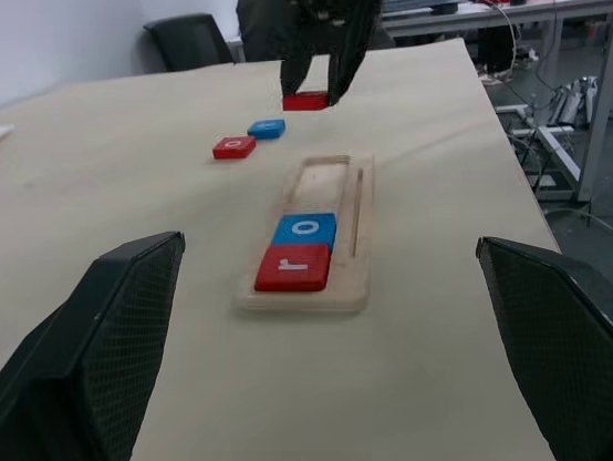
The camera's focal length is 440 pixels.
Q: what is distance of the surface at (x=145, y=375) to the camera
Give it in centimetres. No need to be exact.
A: 8
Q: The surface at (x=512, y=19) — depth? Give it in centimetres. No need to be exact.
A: 121
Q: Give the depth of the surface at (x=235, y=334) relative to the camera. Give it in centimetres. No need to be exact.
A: 19
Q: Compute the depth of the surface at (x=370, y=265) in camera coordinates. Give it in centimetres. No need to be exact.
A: 21
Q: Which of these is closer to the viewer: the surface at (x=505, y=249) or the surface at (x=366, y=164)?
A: surface at (x=505, y=249)
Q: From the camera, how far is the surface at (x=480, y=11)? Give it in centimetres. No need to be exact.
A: 121
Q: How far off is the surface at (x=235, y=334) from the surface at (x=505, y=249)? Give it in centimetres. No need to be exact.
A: 13
